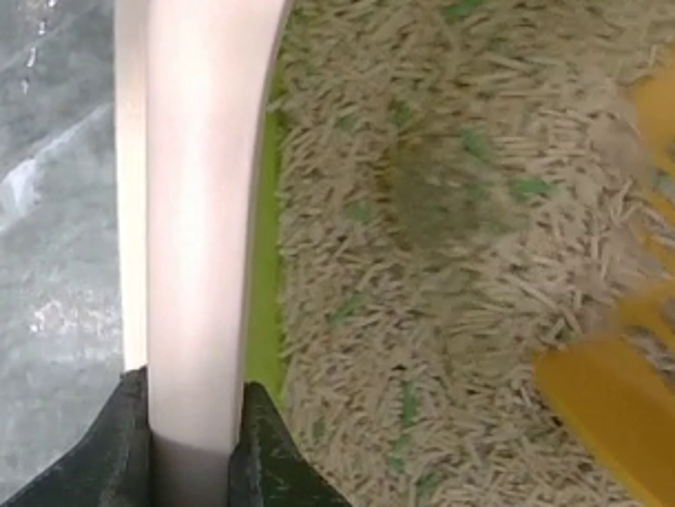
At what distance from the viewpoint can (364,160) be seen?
0.24 meters

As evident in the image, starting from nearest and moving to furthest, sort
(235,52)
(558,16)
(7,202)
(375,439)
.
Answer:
(235,52) → (558,16) → (375,439) → (7,202)

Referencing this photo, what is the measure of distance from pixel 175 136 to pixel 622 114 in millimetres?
165

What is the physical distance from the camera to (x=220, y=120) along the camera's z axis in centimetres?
9.4

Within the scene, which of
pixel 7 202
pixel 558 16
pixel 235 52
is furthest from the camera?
pixel 7 202

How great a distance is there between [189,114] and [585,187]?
16.2 cm

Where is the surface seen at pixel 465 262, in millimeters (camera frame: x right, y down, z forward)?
(34, 3, 242)

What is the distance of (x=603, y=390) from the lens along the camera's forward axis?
0.23 meters

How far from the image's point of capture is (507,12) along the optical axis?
231mm

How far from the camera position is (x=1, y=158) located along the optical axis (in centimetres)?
27.6

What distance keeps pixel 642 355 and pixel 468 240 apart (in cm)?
5.5

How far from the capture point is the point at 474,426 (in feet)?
0.82

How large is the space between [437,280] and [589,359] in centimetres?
4.5

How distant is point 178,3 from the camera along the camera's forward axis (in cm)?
9.0

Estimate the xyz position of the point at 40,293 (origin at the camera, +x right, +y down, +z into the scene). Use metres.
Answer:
(-0.100, 0.013, 0.283)

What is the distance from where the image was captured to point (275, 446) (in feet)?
0.36

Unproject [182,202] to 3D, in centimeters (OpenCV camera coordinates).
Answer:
(-1.8, -0.6, 9.8)

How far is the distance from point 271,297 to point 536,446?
85 mm

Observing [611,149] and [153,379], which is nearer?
[153,379]

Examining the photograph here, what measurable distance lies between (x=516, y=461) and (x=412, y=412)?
3.2 centimetres

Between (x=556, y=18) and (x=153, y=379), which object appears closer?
(x=153, y=379)

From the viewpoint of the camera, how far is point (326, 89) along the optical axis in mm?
236

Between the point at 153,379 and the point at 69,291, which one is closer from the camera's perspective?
the point at 153,379
